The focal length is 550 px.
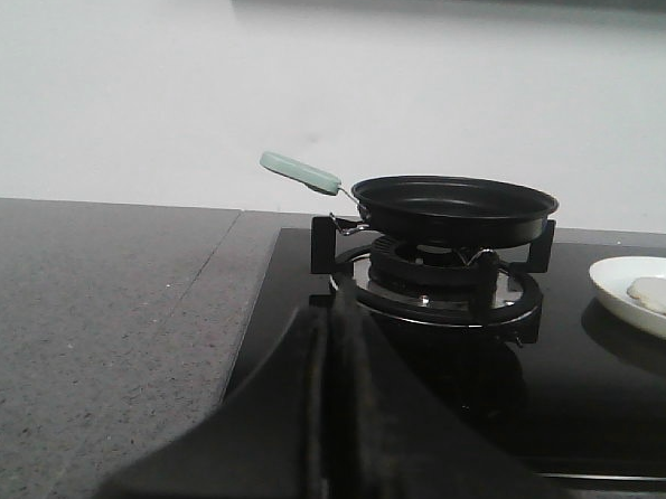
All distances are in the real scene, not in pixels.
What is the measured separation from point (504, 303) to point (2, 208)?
60.6 centimetres

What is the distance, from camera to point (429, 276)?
0.43m

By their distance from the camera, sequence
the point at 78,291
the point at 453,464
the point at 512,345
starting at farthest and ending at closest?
the point at 78,291 > the point at 512,345 > the point at 453,464

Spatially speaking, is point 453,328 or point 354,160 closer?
point 453,328

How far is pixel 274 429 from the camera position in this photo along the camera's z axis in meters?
0.07

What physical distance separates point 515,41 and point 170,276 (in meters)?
0.50

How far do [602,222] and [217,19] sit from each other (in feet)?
1.88

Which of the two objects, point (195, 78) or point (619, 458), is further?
point (195, 78)

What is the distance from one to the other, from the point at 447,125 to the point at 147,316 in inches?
18.24

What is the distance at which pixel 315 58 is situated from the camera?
681 millimetres

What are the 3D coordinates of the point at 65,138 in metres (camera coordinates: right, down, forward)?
(-0.347, -0.145, 0.713)

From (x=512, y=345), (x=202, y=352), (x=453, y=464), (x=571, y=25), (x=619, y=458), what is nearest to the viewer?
(x=453, y=464)

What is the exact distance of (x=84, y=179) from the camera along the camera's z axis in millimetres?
731

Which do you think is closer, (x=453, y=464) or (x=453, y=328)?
(x=453, y=464)

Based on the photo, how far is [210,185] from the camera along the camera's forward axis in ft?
2.41

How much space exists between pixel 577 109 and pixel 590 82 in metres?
0.04

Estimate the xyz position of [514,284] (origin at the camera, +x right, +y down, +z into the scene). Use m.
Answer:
(0.156, 0.030, 0.476)

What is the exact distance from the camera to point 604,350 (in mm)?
387

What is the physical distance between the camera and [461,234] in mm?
383

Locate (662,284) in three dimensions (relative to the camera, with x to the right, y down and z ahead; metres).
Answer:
(0.294, 0.031, 0.495)

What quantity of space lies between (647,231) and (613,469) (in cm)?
58.9

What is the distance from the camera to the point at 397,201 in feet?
1.68

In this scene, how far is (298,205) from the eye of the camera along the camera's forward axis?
29.38 inches
